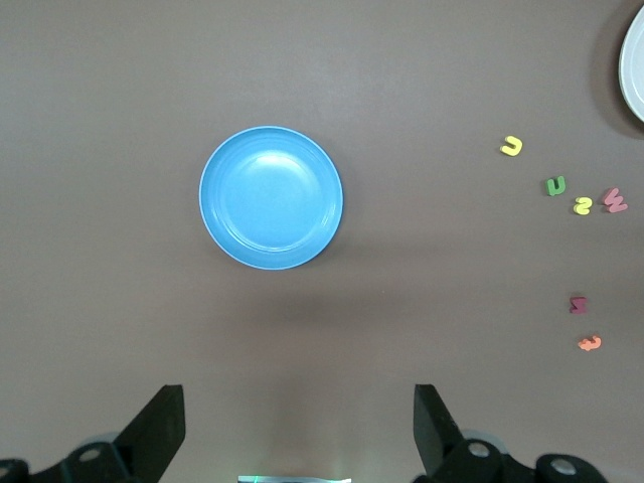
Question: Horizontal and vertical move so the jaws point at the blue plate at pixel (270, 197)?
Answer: left by 6.8 centimeters / up by 9.6 centimeters

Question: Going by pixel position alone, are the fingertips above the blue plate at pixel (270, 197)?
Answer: no

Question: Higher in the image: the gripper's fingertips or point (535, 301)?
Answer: point (535, 301)

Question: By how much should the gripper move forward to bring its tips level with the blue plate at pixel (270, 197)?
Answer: 39.4 centimeters

